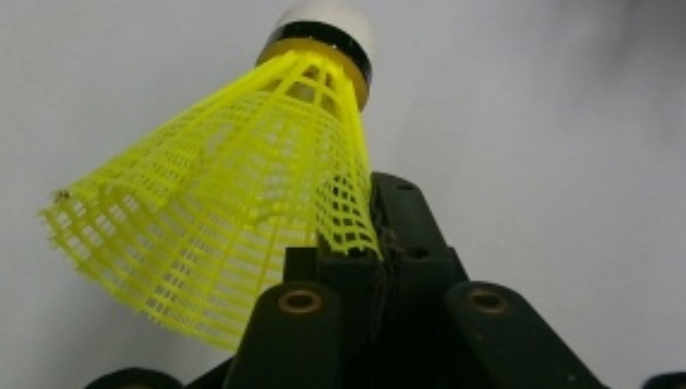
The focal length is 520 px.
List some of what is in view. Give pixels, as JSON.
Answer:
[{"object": "yellow mesh shuttlecock", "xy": [226, 207]}]

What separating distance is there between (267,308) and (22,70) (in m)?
0.221

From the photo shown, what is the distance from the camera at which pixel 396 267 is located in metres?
0.083

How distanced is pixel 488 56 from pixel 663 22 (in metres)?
0.100

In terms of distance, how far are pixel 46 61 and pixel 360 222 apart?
20.9 cm

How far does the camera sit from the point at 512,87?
0.259 metres

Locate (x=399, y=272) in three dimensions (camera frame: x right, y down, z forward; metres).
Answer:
(0.009, 0.012, 0.082)

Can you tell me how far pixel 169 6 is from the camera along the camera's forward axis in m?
0.249

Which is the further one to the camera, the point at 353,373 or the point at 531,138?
the point at 531,138

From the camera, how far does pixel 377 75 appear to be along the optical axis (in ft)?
0.825

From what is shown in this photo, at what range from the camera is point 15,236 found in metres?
0.209

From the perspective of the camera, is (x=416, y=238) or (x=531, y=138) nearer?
(x=416, y=238)

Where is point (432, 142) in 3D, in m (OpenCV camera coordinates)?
(0.041, -0.024, 0.245)

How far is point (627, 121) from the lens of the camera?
26.2cm

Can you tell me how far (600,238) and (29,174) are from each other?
0.836 ft

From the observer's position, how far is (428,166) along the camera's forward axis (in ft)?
0.791

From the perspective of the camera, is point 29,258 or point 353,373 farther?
point 29,258

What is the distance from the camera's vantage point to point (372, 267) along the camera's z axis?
8.3 centimetres
